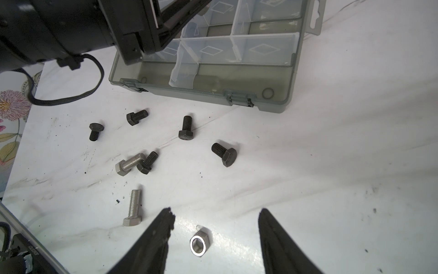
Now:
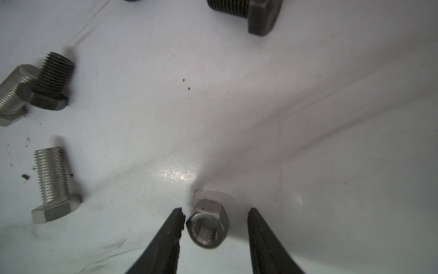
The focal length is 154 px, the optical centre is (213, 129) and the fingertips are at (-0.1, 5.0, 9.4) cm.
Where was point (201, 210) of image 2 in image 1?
[197, 234]
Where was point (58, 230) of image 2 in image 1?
[123, 235]
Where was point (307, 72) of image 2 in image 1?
[245, 181]
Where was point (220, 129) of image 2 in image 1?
[211, 197]
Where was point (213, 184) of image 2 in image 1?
[205, 223]
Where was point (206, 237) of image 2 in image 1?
[196, 250]
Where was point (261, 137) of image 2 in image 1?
[227, 204]
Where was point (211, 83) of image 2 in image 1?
[210, 177]
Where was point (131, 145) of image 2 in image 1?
[173, 196]
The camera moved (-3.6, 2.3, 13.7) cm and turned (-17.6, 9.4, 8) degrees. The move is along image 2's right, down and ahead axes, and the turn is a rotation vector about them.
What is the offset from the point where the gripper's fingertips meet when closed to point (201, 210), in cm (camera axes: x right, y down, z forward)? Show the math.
Same point in image 1: (197, 234)
Lens distortion: small, but non-square pixels can throw off triangulation
Depth by eye ≈ 9.2 cm
Right of the camera ≈ -0.7 cm
Down from the camera ≈ 4.6 cm
Offset = (right, down, depth) − fingertips = (-0.7, 4.6, 9.2) − (-0.1, 5.0, 9.4) = (-0.6, -0.4, -0.2) cm
Between the fingers? yes
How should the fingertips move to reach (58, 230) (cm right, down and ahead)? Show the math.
Same point in image 1: (123, 235)
Lens distortion: small
With the camera's turn undone = (123, 235) rotated by (17.6, -9.4, -8) degrees = (116, 194)
Parallax in x = 116 − 58 = 58 px
Pixels from centre = 116 − 213 = -97 px
Depth = (focal length × move right − pixels from centre × move ahead) / parallax = (154 × (-3.6) − (-97) × 13.7) / 58 = (-554.4 − (-1328.9)) / 58 = 774.5 / 58 = 13.4 cm
Right of the camera ≈ -13.5 cm
Down from the camera ≈ 8.3 cm
Offset = (right, down, depth) − fingertips = (-13.5, 8.3, 13.4) − (-0.1, 5.0, 9.4) = (-13.4, 3.3, 4.0) cm
Between the fingers? no
